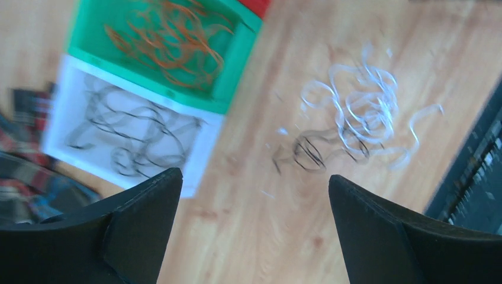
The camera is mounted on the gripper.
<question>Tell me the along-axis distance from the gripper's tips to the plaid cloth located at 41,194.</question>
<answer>95 mm</answer>
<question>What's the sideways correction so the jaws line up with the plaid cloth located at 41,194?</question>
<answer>317 mm left</answer>
